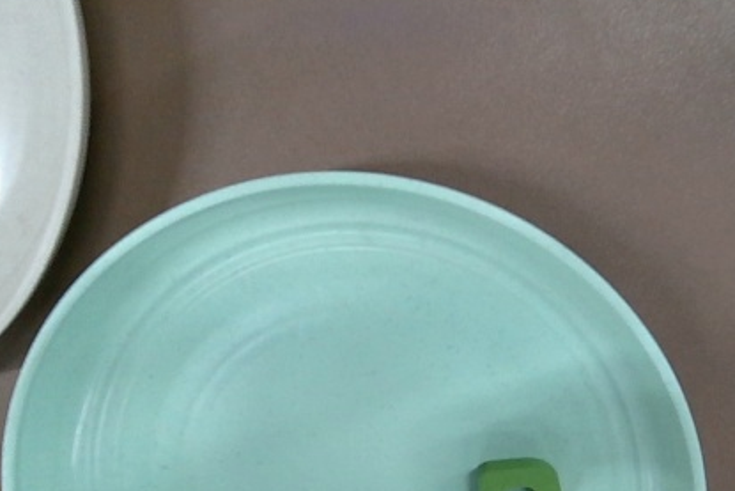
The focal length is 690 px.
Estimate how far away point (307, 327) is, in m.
0.20
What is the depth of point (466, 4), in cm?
18.4
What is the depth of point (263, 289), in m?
0.20
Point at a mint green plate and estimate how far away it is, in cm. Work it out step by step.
Pixel: (263, 403)
Endpoints: (4, 470), (702, 470)
Apparent span = 702 − 4 = 698 px
Real span ≈ 19.4 cm
Depth = focal length × real span ÷ apparent span = 690 × 19.4 ÷ 698 = 19.2 cm
